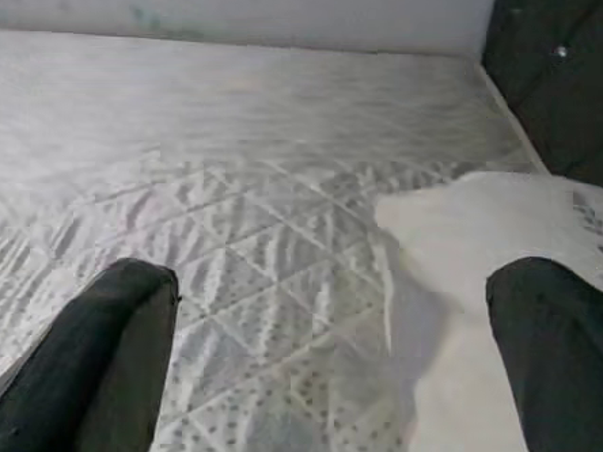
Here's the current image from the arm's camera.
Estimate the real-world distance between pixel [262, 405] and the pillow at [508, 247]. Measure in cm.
26.4 cm

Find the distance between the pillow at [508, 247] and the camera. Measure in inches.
18.6 in

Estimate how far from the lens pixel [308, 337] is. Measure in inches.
23.3 in

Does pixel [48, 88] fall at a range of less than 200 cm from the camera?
Yes

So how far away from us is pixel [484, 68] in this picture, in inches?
49.0 in

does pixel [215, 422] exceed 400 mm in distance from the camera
Yes

